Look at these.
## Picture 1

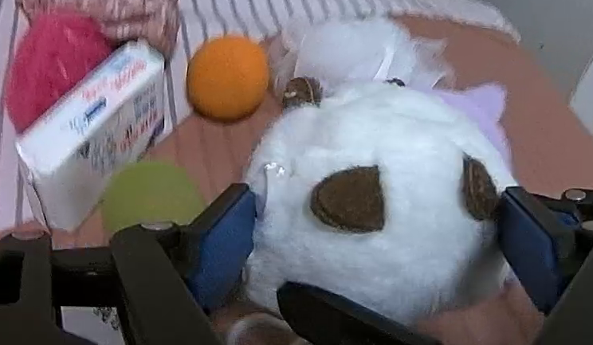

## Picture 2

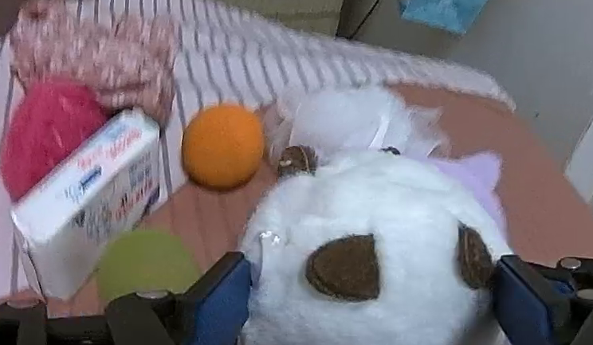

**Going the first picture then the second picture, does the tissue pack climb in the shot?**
No

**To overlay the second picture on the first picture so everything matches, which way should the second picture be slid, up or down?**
Up

